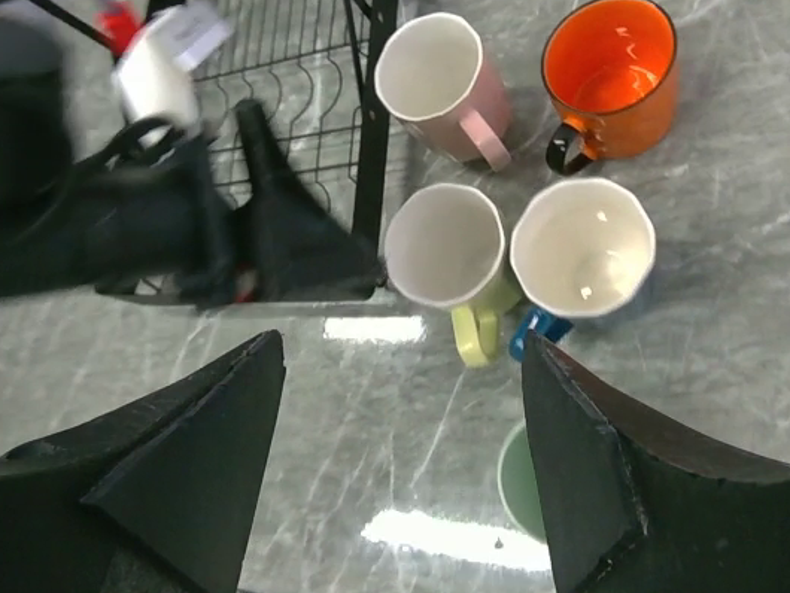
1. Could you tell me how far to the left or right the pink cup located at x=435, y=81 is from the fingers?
right by 0.6 inches
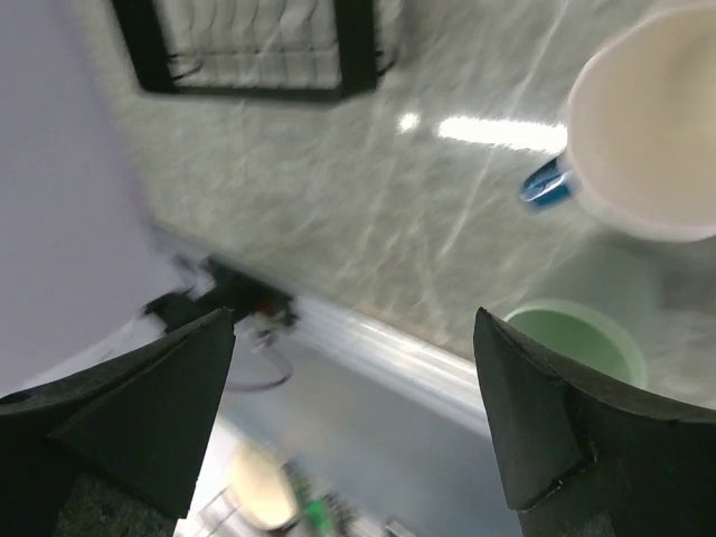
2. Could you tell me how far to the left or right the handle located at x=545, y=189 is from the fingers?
right by 3.6 inches
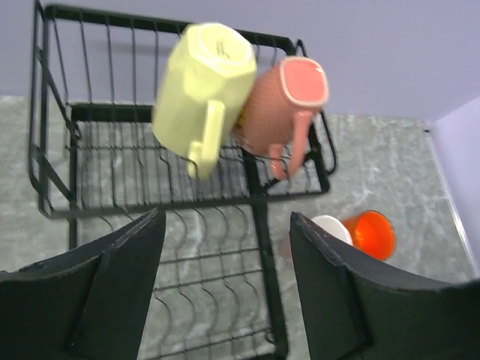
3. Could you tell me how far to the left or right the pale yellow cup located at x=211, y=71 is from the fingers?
left by 0.7 inches
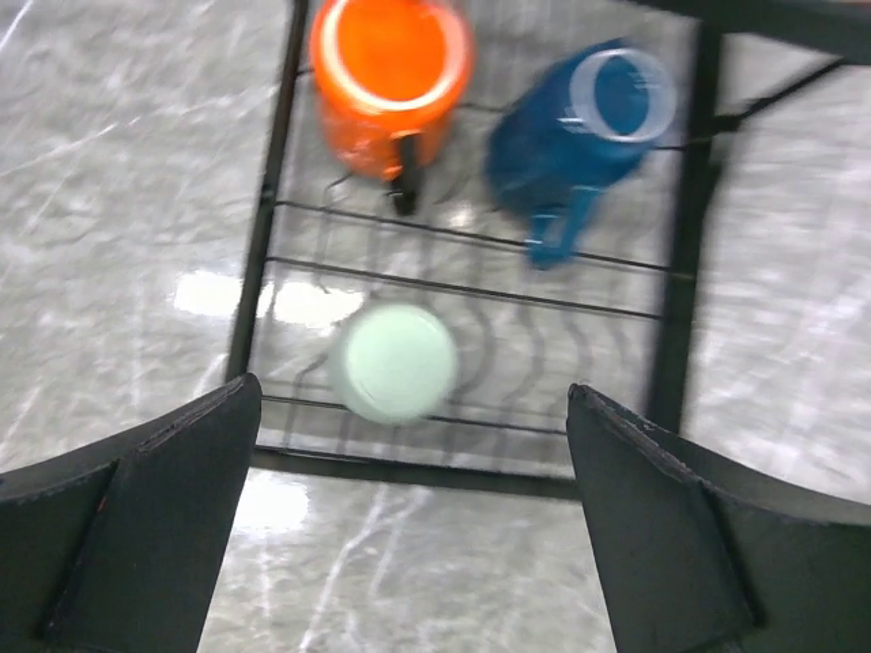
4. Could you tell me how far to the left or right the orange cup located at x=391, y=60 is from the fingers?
left by 0.7 inches
